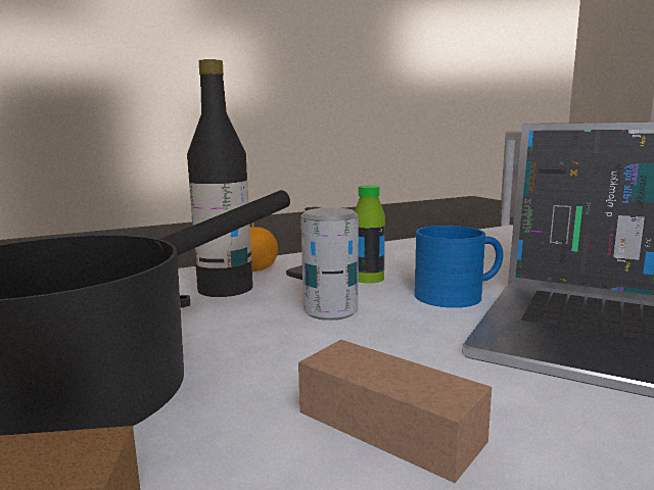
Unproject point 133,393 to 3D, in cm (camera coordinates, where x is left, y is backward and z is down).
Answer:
(14.4, -37.3, 11.1)

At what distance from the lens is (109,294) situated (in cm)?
34.5

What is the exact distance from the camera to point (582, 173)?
609mm

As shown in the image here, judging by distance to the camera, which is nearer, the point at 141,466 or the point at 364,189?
the point at 141,466

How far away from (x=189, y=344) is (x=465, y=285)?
32.6cm

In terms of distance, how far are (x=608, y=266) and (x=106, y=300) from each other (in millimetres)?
556

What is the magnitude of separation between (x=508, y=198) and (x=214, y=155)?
4.456 ft

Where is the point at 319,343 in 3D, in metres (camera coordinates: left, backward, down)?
(0.008, -0.516, 0.102)

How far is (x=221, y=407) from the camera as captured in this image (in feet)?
1.313

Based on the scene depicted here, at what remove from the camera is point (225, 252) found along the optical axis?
0.651 metres

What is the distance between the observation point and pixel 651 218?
0.578m

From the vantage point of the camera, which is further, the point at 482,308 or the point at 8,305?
the point at 482,308

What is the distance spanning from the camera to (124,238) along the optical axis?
49.8cm

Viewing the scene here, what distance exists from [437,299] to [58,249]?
42.3 cm

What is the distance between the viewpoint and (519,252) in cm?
65.4

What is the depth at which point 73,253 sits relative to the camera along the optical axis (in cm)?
50.0

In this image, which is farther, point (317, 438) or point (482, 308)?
point (482, 308)
